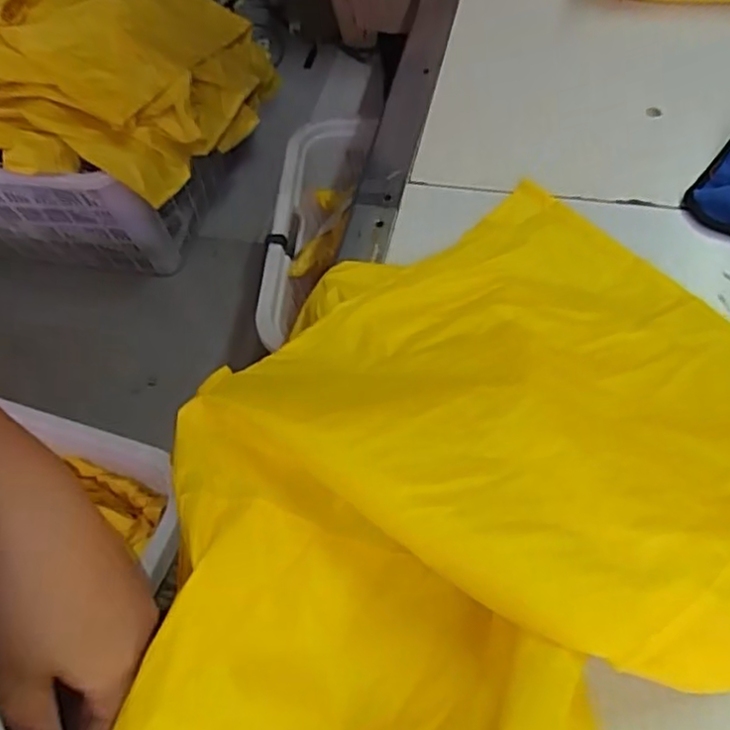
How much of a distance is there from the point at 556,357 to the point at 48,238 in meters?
1.50

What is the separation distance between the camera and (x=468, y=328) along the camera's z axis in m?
0.50

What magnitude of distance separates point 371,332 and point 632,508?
0.25 metres

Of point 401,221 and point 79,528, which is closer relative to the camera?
point 79,528

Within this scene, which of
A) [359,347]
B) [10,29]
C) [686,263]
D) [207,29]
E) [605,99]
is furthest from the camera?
[207,29]

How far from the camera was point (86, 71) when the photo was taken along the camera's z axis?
1314 mm

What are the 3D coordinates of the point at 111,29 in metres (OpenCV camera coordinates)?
(-0.498, -0.668, 1.301)

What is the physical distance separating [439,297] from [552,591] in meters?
0.29

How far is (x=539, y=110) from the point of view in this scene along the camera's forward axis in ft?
2.77

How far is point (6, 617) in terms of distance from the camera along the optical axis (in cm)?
29.1

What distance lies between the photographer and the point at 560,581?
0.990 ft

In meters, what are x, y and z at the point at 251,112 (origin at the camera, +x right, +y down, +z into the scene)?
(-0.259, -0.588, 1.498)

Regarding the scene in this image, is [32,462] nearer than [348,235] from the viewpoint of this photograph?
Yes

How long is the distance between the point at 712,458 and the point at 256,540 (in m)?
0.28

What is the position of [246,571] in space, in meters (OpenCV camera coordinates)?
(-0.060, 0.106, 0.343)

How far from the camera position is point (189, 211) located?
167.8cm

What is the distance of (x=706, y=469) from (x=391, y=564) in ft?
0.65

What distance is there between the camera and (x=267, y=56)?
1.70m

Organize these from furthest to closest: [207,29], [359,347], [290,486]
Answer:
[207,29] > [359,347] > [290,486]

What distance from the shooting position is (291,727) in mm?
318

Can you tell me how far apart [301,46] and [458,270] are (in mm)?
1857

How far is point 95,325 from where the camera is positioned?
66.76 inches

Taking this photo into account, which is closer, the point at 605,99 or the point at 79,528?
the point at 79,528
